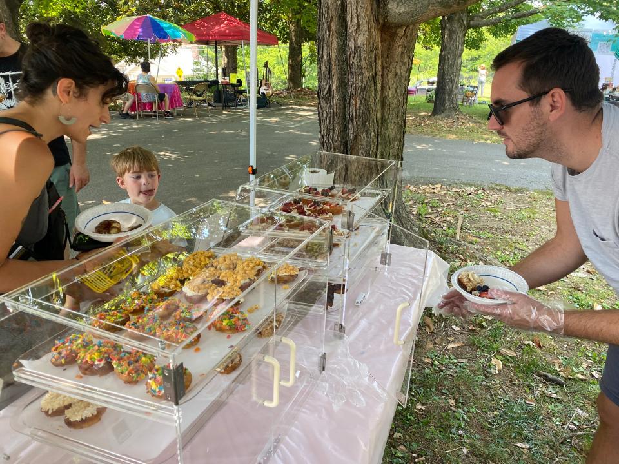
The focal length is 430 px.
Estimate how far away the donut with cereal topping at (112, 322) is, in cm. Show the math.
Edge pixels: (92, 320), (129, 320)
Physical size: about 11.0 cm
Apparent size = 129 - 92 = 37 px
Distance = focal length * physical size / apparent size = 430 * 11.0 / 37 = 127.8 cm
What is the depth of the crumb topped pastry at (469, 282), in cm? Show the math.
Edge pixels: (458, 276), (480, 292)
Physical size: about 11.4 cm
Apparent size = sqrt((480 - 458)^2 + (292 - 276)^2) = 27 px
Distance = focal length * physical size / apparent size = 430 * 11.4 / 27 = 181.6 cm
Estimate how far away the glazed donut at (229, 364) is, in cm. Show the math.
Edge pixels: (220, 374), (241, 354)
Physical size: about 8.9 cm
Apparent size = sqrt((241 - 220)^2 + (374 - 354)^2) = 29 px
Distance = focal length * physical size / apparent size = 430 * 8.9 / 29 = 132.0 cm
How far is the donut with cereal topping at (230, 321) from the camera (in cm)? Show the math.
Edge pixels: (212, 323), (249, 323)
Physical size: about 12.2 cm
Apparent size = 249 - 212 = 37 px
Distance = focal length * physical size / apparent size = 430 * 12.2 / 37 = 141.8 cm
